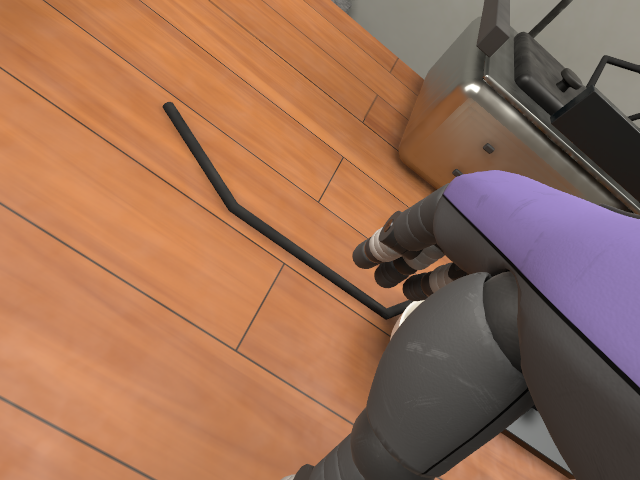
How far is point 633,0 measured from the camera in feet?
4.571

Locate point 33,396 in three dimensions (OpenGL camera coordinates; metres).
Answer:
(-0.225, -0.123, -0.309)

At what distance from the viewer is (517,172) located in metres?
0.678

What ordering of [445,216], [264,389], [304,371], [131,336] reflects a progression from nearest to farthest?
[445,216] → [131,336] → [264,389] → [304,371]

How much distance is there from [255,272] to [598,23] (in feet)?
5.651

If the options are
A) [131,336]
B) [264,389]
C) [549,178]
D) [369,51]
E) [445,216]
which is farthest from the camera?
[369,51]

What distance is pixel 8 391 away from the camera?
303 mm

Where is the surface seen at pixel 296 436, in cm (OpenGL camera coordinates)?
(-2.4, -19.9, -39.8)

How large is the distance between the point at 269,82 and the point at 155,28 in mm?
187

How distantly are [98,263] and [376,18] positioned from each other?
67.38 inches

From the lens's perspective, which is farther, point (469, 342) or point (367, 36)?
point (367, 36)

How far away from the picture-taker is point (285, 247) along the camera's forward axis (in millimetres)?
506

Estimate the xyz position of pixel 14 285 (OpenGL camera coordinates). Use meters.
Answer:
(-0.264, -0.039, -0.339)

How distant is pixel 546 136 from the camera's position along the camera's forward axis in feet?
2.130

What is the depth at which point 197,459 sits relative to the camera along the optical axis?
13.54 inches

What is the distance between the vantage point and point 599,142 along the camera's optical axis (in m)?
0.617

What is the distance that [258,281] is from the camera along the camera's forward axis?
0.465 metres

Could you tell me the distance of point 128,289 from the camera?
0.385 metres

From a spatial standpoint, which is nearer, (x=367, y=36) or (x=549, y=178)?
(x=549, y=178)

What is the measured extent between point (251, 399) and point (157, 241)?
0.636 feet

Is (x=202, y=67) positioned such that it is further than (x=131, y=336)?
Yes

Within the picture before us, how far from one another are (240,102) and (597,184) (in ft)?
2.000

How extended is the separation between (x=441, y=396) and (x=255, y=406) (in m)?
0.352
